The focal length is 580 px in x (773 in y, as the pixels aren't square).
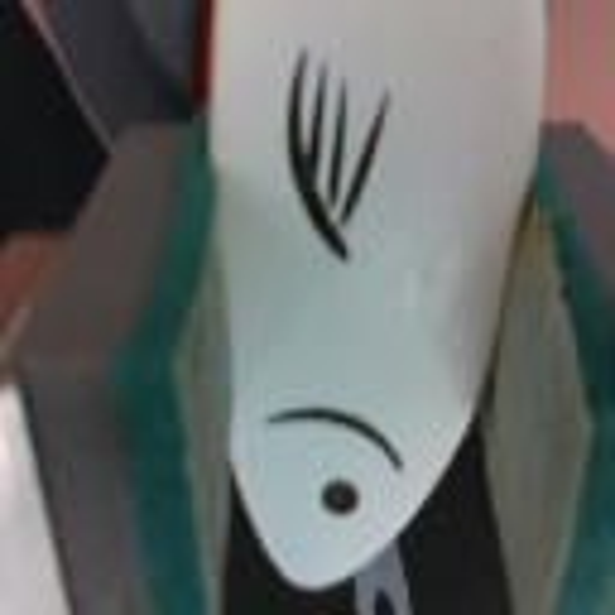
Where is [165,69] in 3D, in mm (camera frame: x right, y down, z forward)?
(-47, -61, 196)

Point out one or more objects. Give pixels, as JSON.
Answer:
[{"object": "flat white fish", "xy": [386, 266]}]

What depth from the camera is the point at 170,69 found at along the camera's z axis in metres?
0.20

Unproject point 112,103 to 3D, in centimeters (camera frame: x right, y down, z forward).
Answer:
(-5.7, -4.7, 17.4)

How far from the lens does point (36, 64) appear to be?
201mm

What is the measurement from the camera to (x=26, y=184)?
0.706 feet

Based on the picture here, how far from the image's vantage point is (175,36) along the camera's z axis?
19.3cm

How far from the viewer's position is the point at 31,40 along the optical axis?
0.647 ft

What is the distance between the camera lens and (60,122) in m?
0.21

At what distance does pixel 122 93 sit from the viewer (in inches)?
7.02

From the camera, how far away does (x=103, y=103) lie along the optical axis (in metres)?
0.17
